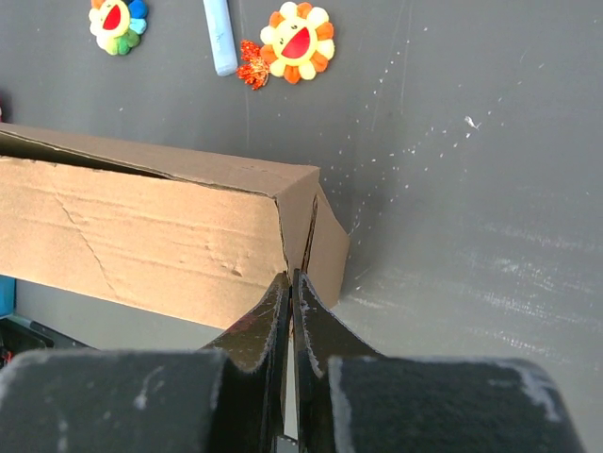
Q1. Checking: how far is the box seen at 172,231 from my camera right now? Roughly is fine. Answer in a sentence.
A1. It's roughly 16 cm from the lens.

Q2. For alignment with the box seen at 172,231, would you move the gripper left or right? Tell me briefly.
A2. Confirmed: left.

